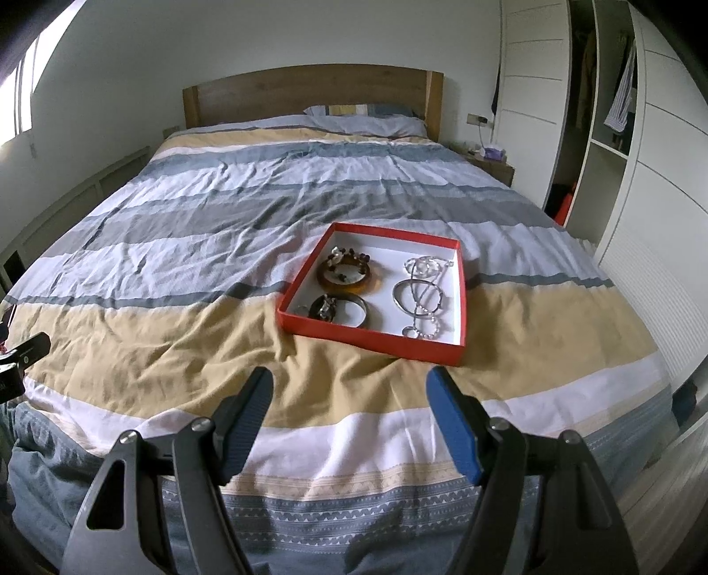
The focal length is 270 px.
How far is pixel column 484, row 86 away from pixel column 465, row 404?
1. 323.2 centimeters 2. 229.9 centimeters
2.
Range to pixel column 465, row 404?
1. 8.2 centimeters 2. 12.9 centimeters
1.
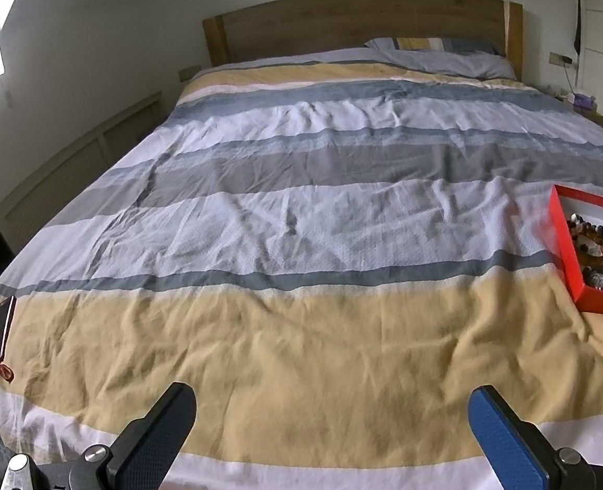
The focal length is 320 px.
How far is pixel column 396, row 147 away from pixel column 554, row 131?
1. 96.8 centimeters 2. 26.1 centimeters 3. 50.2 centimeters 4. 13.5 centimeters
3.
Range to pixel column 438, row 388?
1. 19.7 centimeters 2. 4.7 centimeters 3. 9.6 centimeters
1.
